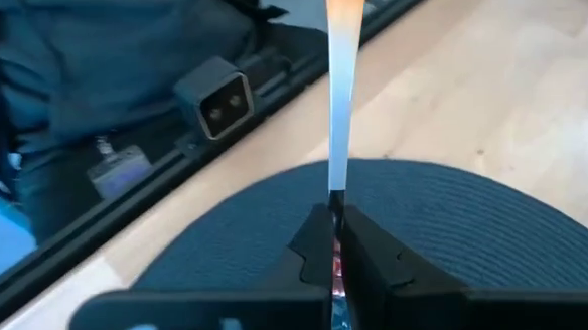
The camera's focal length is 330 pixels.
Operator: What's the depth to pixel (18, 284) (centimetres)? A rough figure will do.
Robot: 19 cm
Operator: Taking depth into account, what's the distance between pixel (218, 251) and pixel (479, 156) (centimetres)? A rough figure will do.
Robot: 22 cm
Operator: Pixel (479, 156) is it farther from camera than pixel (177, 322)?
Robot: yes
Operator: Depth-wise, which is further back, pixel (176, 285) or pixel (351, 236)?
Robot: pixel (176, 285)
